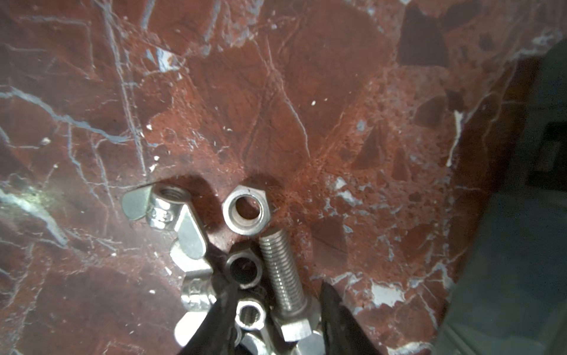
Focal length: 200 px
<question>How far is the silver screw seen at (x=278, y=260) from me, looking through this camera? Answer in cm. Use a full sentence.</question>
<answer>Relative to the camera, the silver screw seen at (x=278, y=260) sits at a depth of 10.2 cm.</answer>
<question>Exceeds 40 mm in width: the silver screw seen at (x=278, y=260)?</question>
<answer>No</answer>
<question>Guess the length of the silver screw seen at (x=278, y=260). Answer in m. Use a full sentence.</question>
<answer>Tip to tip, the silver screw seen at (x=278, y=260) measures about 0.040 m.</answer>
